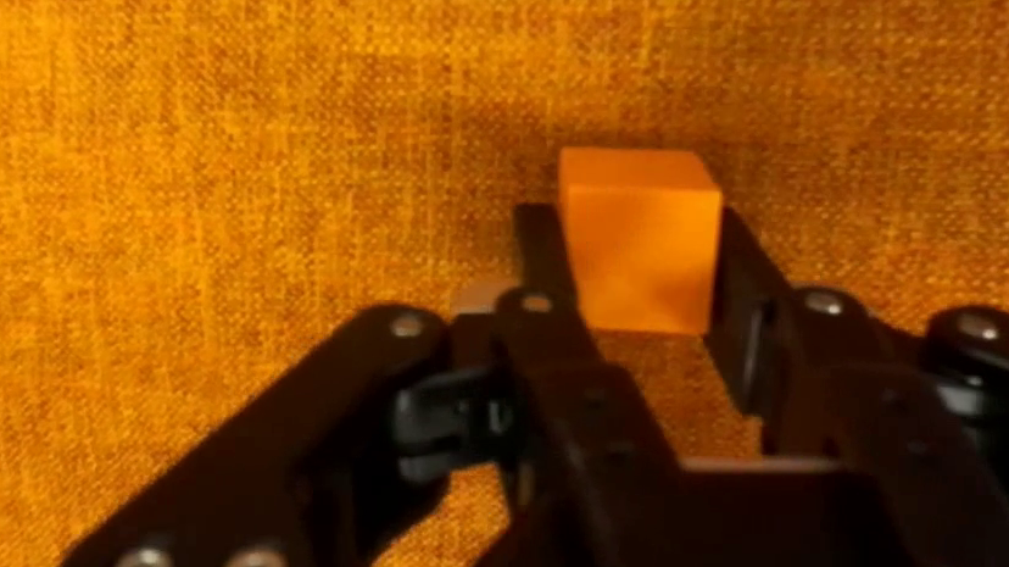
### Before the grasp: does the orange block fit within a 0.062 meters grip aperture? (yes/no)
yes

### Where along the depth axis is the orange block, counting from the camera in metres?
0.146

